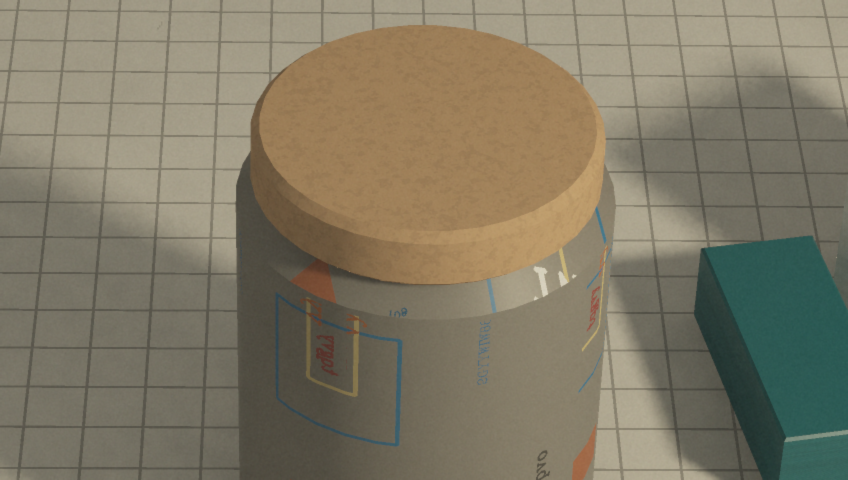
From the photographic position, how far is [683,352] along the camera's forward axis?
822 millimetres

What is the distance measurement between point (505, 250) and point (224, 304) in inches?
6.75

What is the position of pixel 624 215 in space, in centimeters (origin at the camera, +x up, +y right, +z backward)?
(0.7, 5.4, -86.4)

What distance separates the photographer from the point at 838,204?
87.0 centimetres

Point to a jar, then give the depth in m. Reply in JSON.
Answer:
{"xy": [422, 264], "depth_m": 0.673}

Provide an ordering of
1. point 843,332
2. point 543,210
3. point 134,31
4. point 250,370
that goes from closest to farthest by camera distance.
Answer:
point 543,210
point 250,370
point 843,332
point 134,31

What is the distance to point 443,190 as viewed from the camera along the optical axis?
0.680 metres

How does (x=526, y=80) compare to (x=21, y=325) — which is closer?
(x=526, y=80)

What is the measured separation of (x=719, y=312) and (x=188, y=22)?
0.204m

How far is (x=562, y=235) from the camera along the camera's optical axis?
26.96 inches

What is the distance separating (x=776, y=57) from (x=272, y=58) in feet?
0.478

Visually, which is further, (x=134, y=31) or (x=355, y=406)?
(x=134, y=31)

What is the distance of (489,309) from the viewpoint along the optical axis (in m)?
0.680

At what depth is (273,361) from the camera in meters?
0.707

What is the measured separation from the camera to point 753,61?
3.019 feet

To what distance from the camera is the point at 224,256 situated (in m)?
0.846

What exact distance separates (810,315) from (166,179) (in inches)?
7.32

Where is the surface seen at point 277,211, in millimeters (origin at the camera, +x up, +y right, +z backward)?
(6, -32, -686)
